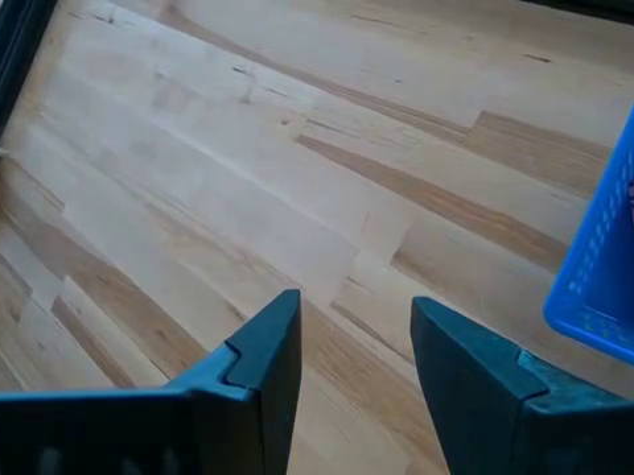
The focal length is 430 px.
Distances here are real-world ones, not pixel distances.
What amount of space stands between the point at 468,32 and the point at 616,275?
17.3 centimetres

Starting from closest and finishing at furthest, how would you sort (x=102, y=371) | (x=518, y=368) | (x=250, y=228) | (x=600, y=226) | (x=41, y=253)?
1. (x=518, y=368)
2. (x=600, y=226)
3. (x=250, y=228)
4. (x=102, y=371)
5. (x=41, y=253)

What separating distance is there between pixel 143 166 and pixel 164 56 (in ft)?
0.356

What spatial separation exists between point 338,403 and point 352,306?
6.5 centimetres

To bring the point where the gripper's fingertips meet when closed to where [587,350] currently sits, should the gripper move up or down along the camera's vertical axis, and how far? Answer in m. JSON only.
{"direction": "down", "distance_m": 0.042}

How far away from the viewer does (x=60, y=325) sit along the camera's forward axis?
43.7 cm

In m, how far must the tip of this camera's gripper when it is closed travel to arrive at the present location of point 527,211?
0.179

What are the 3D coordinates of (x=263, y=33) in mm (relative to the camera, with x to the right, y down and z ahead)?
(-44, -170, 356)

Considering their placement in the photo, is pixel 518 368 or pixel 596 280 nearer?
pixel 518 368

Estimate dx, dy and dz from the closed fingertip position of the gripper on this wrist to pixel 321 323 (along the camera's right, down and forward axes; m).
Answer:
(-0.009, 0.042, 0.192)

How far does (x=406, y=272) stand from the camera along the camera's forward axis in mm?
276

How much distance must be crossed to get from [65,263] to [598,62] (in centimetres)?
48.4

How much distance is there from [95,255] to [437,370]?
16.29 inches

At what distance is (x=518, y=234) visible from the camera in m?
0.248

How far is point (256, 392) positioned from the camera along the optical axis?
0.199ft

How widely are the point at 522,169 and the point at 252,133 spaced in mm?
204

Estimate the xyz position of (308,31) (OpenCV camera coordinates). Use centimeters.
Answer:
(-0.6, -16.2, 33.5)

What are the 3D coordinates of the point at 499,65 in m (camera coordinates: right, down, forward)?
(0.114, -0.107, 0.263)

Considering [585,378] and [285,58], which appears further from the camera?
[285,58]

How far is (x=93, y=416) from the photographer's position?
0.036 m

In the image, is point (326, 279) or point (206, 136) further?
point (206, 136)

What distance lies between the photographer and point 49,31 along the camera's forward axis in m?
0.514

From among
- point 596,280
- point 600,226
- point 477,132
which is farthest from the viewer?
point 477,132

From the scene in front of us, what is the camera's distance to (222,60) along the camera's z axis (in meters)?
0.375

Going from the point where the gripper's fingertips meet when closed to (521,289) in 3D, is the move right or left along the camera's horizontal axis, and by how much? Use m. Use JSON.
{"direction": "right", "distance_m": 0.104}

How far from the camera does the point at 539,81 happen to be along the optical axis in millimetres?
251

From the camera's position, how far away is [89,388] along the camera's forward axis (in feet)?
1.330
